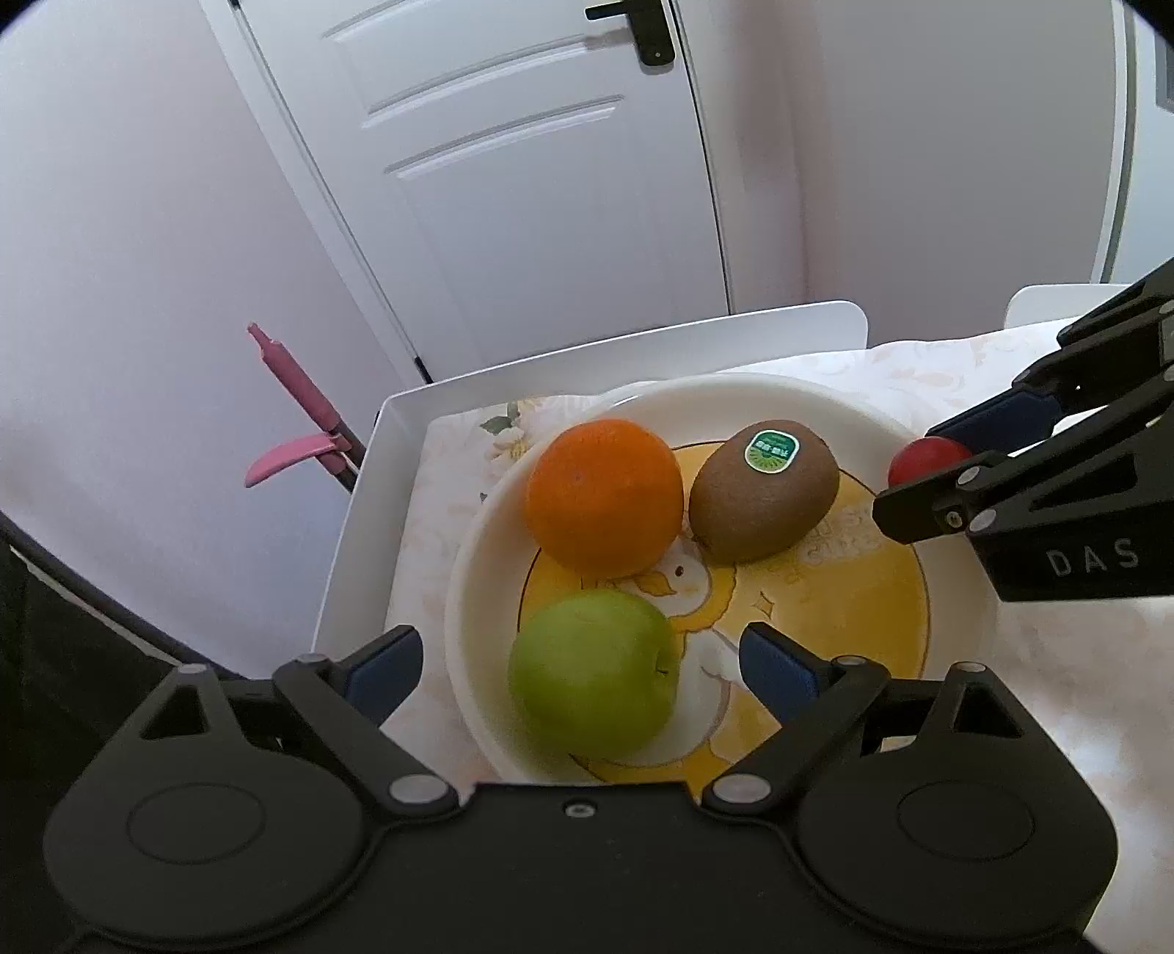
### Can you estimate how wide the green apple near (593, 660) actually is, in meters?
Somewhere near 0.054 m.

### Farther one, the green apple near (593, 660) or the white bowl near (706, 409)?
The white bowl is further away.

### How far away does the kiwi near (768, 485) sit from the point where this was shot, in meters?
Around 0.188 m.

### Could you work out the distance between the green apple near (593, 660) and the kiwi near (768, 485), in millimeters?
Roughly 89 mm.

